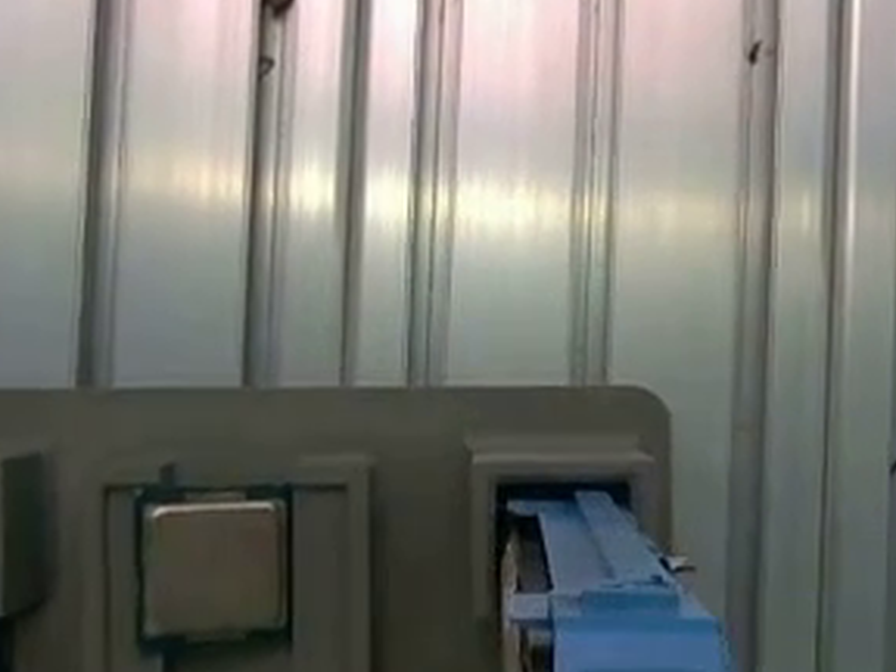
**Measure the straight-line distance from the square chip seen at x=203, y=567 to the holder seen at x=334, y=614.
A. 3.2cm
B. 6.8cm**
A.

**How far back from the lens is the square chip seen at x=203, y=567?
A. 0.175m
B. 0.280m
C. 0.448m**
B.

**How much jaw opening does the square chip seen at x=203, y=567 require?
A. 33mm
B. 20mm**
A.

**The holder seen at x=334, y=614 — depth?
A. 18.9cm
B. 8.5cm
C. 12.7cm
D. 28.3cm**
D.

